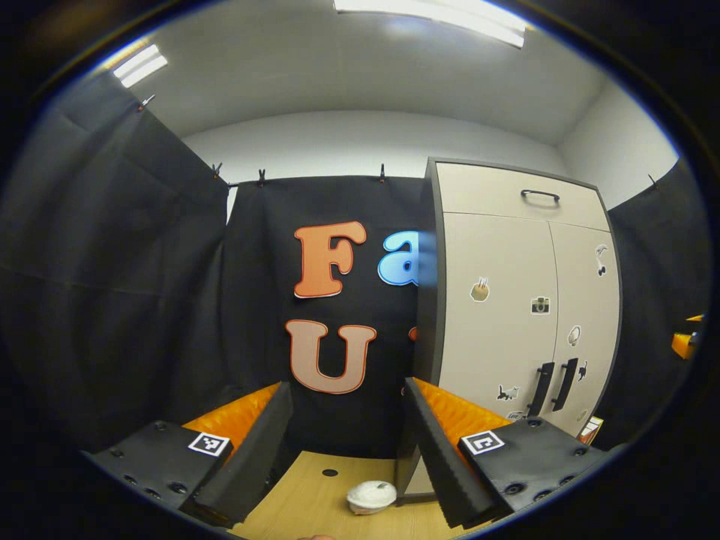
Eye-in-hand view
Give me the range from the camera to the spot at (x=427, y=132). [centimeters] The spot at (x=427, y=132) sits about 149 cm away.
Give me the range from the camera to the spot at (x=371, y=331). [centimeters] The spot at (x=371, y=331) sits about 85 cm away.
Give me the range from the camera to the spot at (x=316, y=372). [centimeters] The spot at (x=316, y=372) sits about 83 cm away.
Give me the range from the camera to the spot at (x=223, y=311). [centimeters] The spot at (x=223, y=311) sits about 80 cm away.
Give me the range from the camera to the spot at (x=409, y=335). [centimeters] The spot at (x=409, y=335) sits about 84 cm away.
Give me the range from the camera to the spot at (x=173, y=269). [centimeters] The spot at (x=173, y=269) sits about 64 cm away.
Checking: how far is the spot at (x=316, y=372) from the spot at (x=223, y=311) in centimeters? They're about 45 cm apart.
How far from the spot at (x=409, y=335) is the spot at (x=380, y=359) in centimeters? ~15 cm
